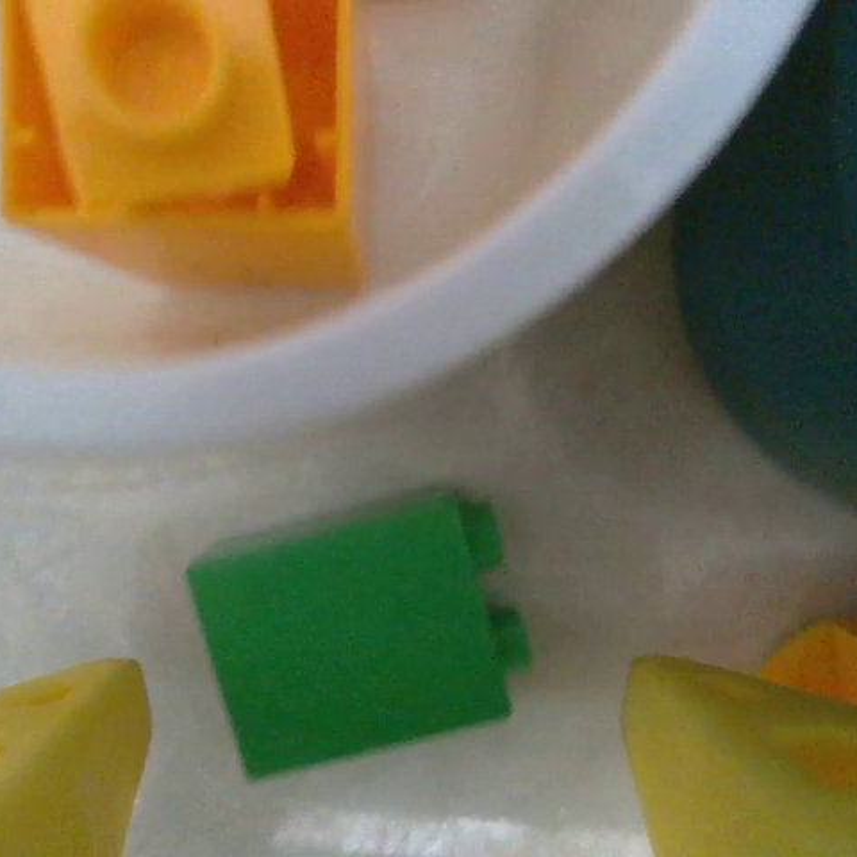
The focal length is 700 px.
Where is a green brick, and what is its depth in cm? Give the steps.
Position in the image: (356, 632)
Edge pixels: (215, 668), (486, 599)
Apparent size = √((486 − 215)² + (668 − 599)²) = 280 px
Real size ≈ 3.8 cm
Distance = focal length × real size ÷ apparent size = 700 × 3.8 ÷ 280 = 9.5 cm
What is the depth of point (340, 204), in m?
0.061
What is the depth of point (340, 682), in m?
0.095
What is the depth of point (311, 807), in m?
0.112
